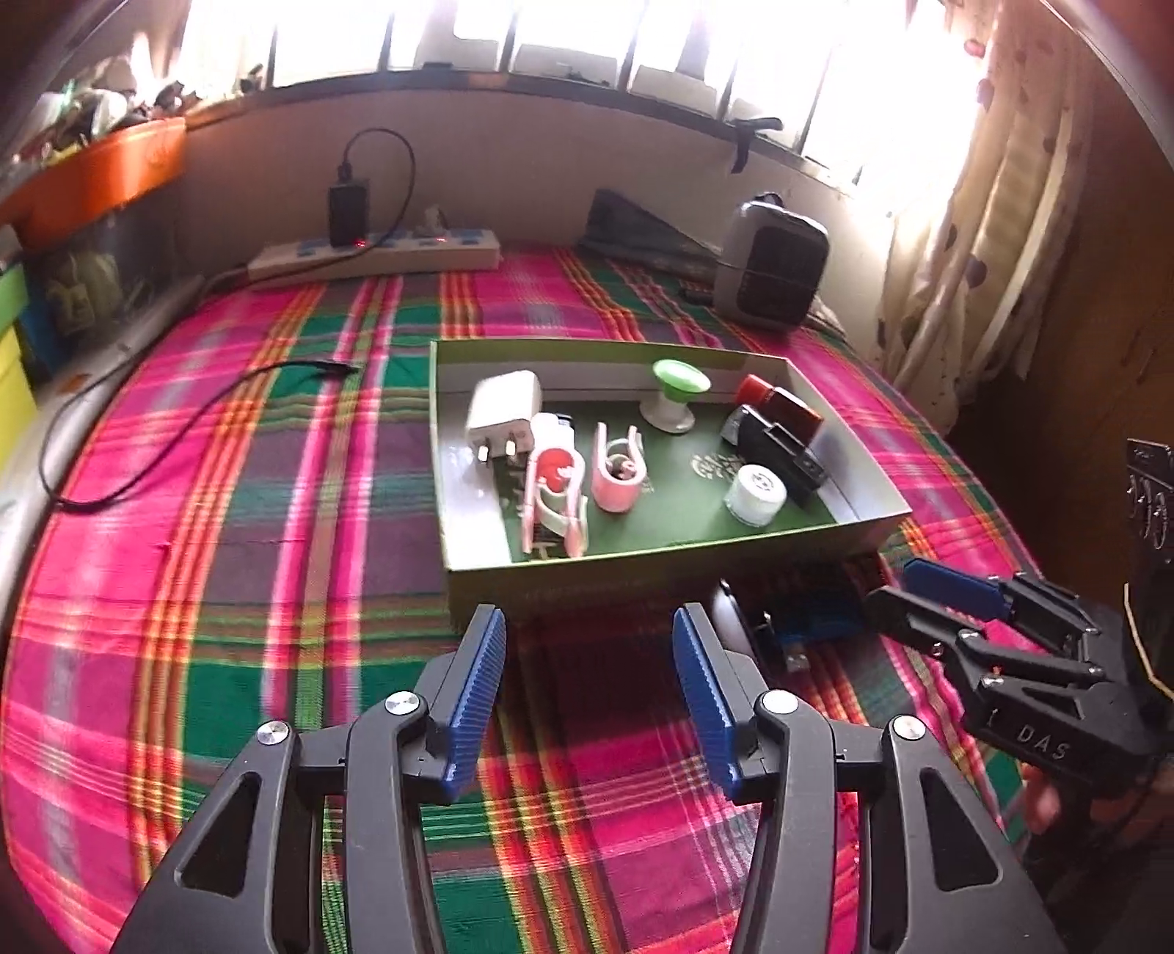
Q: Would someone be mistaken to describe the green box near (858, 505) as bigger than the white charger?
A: No
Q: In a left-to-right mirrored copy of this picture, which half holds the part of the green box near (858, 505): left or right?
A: Left
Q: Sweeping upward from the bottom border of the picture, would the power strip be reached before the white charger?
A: No
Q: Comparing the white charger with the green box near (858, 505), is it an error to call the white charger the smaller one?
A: No
